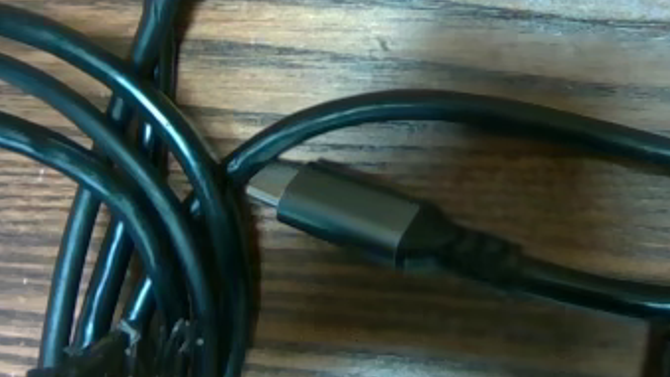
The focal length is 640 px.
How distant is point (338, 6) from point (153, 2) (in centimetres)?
3.0

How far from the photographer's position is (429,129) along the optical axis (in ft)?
0.327

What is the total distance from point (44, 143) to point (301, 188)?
41 millimetres

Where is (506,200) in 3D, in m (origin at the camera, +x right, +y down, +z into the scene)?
(0.027, 0.002, 0.098)

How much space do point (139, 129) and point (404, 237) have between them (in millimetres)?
47

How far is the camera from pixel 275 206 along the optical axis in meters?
0.106

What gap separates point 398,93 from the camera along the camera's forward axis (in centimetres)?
9.9

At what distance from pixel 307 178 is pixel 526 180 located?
1.35 inches

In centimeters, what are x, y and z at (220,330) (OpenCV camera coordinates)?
(-1.8, 2.2, 10.8)

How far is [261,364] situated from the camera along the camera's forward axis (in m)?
0.114

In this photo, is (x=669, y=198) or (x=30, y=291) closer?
(x=669, y=198)

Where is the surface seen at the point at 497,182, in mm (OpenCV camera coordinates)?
(25, -1, 98)

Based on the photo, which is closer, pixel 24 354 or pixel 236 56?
pixel 236 56

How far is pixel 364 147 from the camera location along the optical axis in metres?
0.103

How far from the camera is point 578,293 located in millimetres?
94

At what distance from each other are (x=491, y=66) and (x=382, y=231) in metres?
0.030

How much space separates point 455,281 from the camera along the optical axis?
0.102 m

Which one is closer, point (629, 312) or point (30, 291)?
point (629, 312)

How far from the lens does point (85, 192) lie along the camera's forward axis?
112 millimetres

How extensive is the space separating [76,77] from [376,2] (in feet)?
0.176

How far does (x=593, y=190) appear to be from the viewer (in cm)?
9.4
